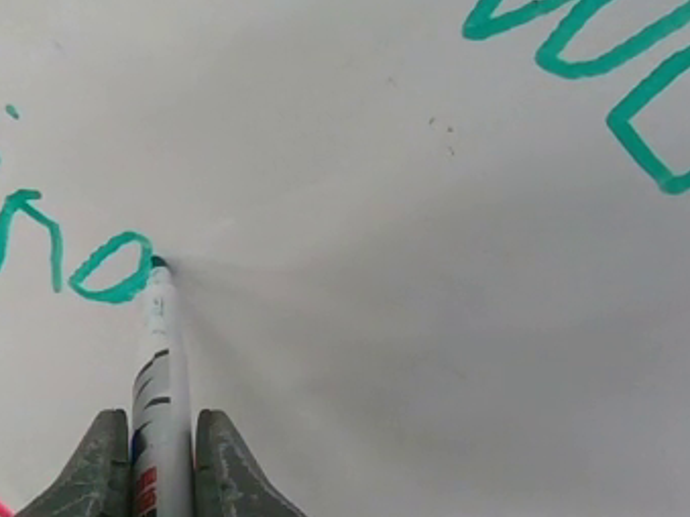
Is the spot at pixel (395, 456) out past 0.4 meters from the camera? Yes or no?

No

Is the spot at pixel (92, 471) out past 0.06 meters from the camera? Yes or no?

Yes

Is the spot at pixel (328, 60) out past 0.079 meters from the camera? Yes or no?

Yes

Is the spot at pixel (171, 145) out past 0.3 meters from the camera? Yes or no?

No

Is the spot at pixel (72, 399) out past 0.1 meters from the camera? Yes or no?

Yes

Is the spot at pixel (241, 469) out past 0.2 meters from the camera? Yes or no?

No

